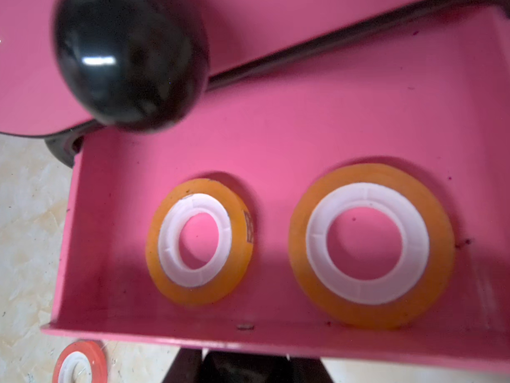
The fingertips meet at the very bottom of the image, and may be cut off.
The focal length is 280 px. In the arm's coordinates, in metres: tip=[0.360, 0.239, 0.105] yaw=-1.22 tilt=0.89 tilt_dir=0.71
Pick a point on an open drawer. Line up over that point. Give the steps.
Open drawer: pixel (338, 102)
Going straight down, the gripper lands at: (243, 365)
Error right in the picture ≈ 0.040 m
Error up in the picture ≈ 0.092 m
Picture right, in the arm's axes = (cos(yaw), sin(yaw)) = (cos(-1.22), sin(-1.22)) = (0.344, -0.939)
Picture up, in the arm's axes = (-sin(yaw), cos(yaw)) = (0.939, 0.344)
Move = error right × picture right + error up × picture up = 0.040 × (0.344, -0.939) + 0.092 × (0.939, 0.344) = (0.100, -0.006) m
Target = tip + move = (0.360, 0.239) + (0.100, -0.006) = (0.460, 0.233) m
Length of the move = √(0.100² + (-0.006)²) = 0.100 m
Already lined up (within 0.02 m)? 0.100 ≥ 0.02, so no
